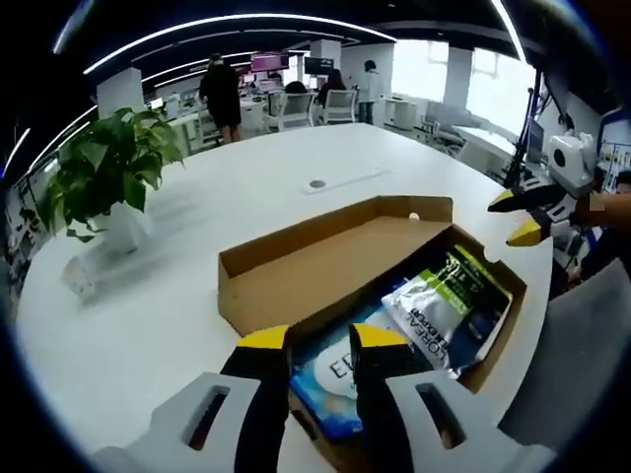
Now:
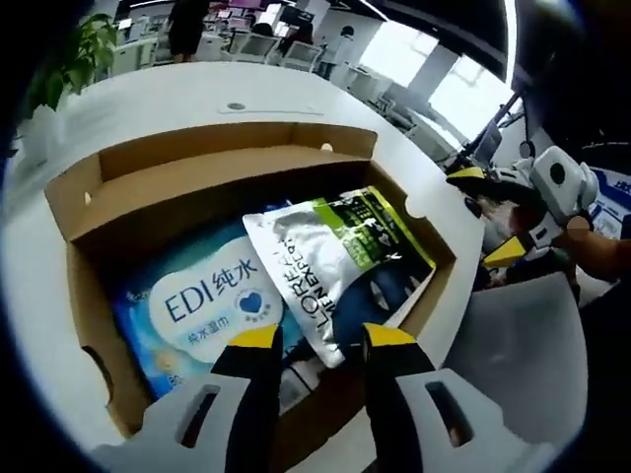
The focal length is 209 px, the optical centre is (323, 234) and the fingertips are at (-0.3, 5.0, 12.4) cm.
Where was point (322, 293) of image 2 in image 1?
[440, 338]
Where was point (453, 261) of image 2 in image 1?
[524, 289]
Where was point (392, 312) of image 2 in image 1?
[485, 340]
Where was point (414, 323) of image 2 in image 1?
[499, 344]
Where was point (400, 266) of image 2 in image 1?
[487, 305]
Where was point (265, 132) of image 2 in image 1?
[355, 210]
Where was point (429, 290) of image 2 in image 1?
[509, 316]
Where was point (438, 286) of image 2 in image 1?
[514, 312]
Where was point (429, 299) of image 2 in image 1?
[509, 323]
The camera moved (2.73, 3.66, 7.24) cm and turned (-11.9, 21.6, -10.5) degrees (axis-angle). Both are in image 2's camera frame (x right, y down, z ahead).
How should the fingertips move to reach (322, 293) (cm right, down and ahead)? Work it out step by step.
Same point in image 1: (440, 338)
Lens distortion: too large to triangulate
Estimated depth ≈ 13.6 cm
Right of the camera = (x − centre x) × depth / focal length = (322 − 323) × 13.6 / 209 = -0.1 cm
Down from the camera = (y − centre y) × depth / focal length = (293 − 234) × 13.6 / 209 = 3.8 cm
Offset = (right, down, depth) − fingertips = (-0.1, 3.8, 13.6) − (-0.3, 5.0, 12.4) = (0.2, -1.2, 1.2) cm
Between the fingers? maybe
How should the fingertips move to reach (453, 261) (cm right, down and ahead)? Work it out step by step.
Same point in image 1: (524, 289)
Lens distortion: too large to triangulate
Estimated depth ≈ 19.3 cm
Right of the camera ≈ 14.0 cm
Down from the camera ≈ 2.9 cm
Offset = (right, down, depth) − fingertips = (14.0, 2.9, 19.3) − (-0.3, 5.0, 12.4) = (14.3, -2.1, 6.9) cm
Between the fingers? no
